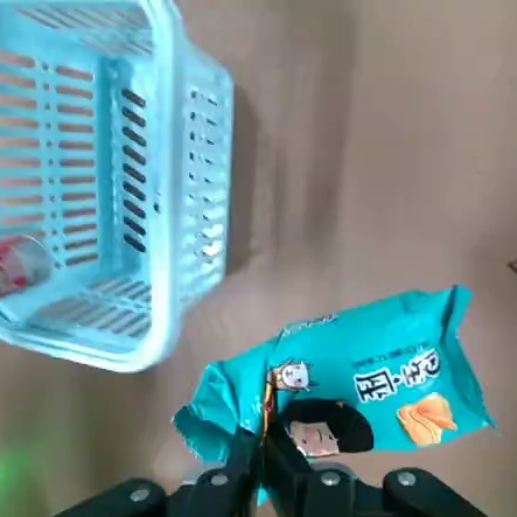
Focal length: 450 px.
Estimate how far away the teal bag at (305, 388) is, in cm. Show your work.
Physical size ~ 9.4 cm
Edge pixels: (179, 410), (466, 361)
Apparent size = sqrt((466 - 179)**2 + (410 - 361)**2) = 291 px
Depth = focal length * physical size / apparent size = 450 * 9.4 / 291 = 14.5 cm
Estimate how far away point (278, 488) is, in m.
0.116
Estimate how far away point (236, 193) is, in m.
0.543
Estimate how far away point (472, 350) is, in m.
0.531
